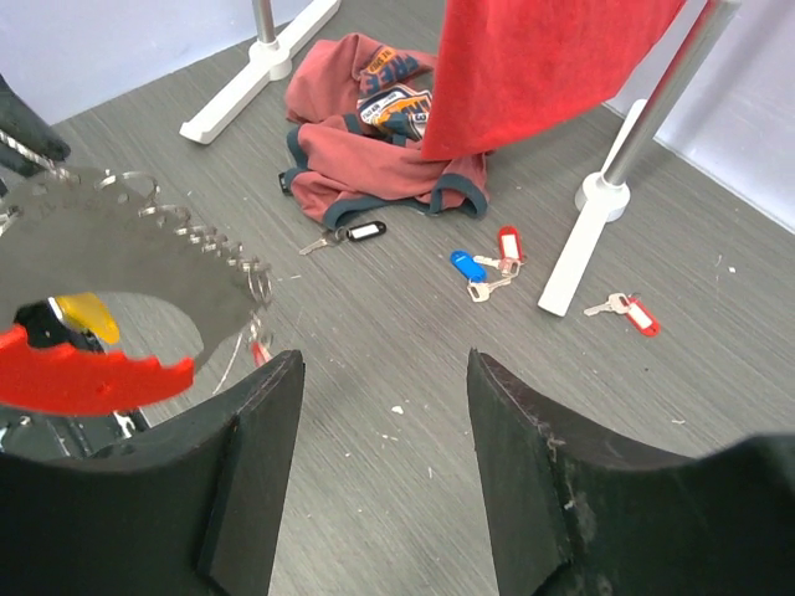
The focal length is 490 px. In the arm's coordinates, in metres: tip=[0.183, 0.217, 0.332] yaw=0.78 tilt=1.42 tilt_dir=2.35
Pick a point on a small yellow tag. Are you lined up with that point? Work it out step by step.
Small yellow tag: pixel (83, 311)
Where the gripper would land if lowered straight down: (376, 513)
Offset right in the picture ≈ -0.110 m
Offset up in the picture ≈ 0.027 m
Picture right, in the arm's axes = (cos(yaw), sin(yaw)) = (cos(0.78), sin(0.78)) = (0.711, 0.703)
Picture up, in the arm's axes = (-sin(yaw), cos(yaw)) = (-0.703, 0.711)
Move = offset right × picture right + offset up × picture up = -0.110 × (0.711, 0.703) + 0.027 × (-0.703, 0.711) = (-0.097, -0.058) m
New position = tip + move = (0.183, 0.217) + (-0.097, -0.058) = (0.086, 0.159) m
Length of the move = √((-0.097)² + (-0.058)²) = 0.113 m
Lined up (within 0.02 m)? 0.113 ≥ 0.02, so no
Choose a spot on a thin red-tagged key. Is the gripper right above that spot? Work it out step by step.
Thin red-tagged key: pixel (509, 239)
Where the gripper would land if lowered straight down: (376, 513)
Offset right in the picture ≈ 0.148 m
Offset up in the picture ≈ 0.289 m
Picture right, in the arm's axes = (cos(yaw), sin(yaw)) = (cos(0.78), sin(0.78)) = (0.711, 0.703)
Picture up, in the arm's axes = (-sin(yaw), cos(yaw)) = (-0.703, 0.711)
Move = offset right × picture right + offset up × picture up = 0.148 × (0.711, 0.703) + 0.289 × (-0.703, 0.711) = (-0.098, 0.310) m
New position = tip + move = (0.183, 0.217) + (-0.098, 0.310) = (0.085, 0.527) m
Length of the move = √((-0.098)² + 0.310²) = 0.325 m
Lined up (within 0.02 m)? 0.325 ≥ 0.02, so no
